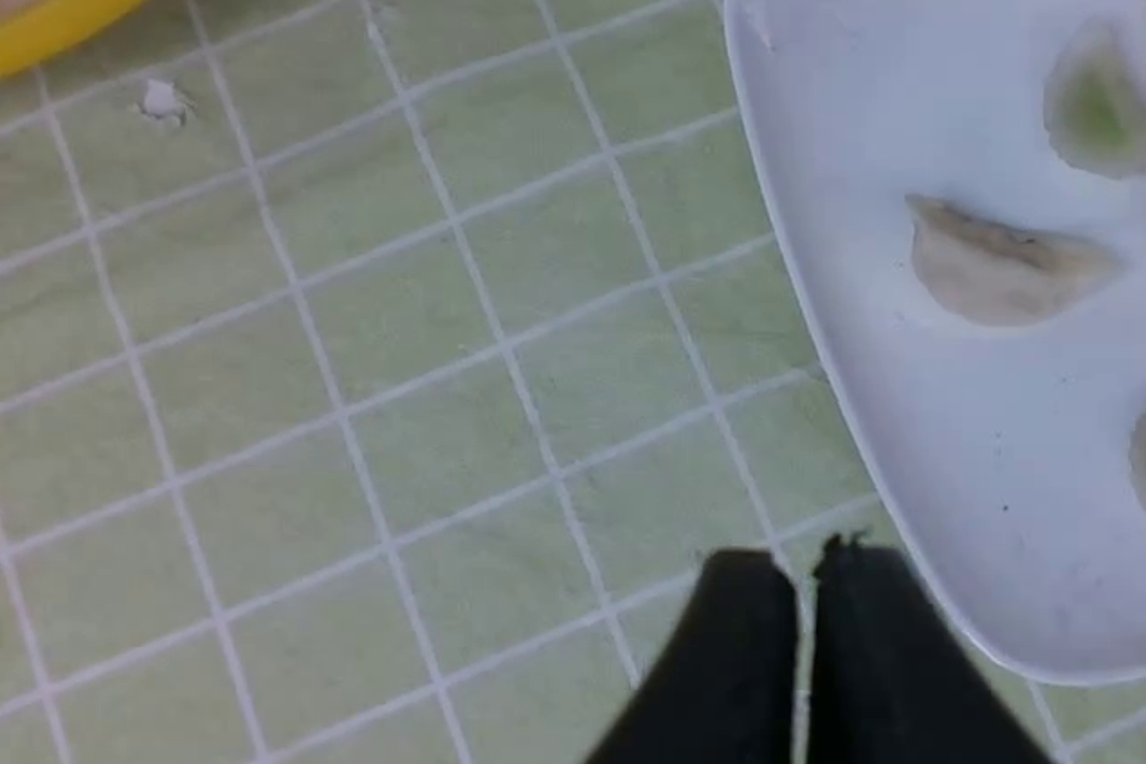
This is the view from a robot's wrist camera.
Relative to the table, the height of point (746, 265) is 0 millimeters.
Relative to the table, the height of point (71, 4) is 68 millimeters.
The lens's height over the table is 439 millimeters.
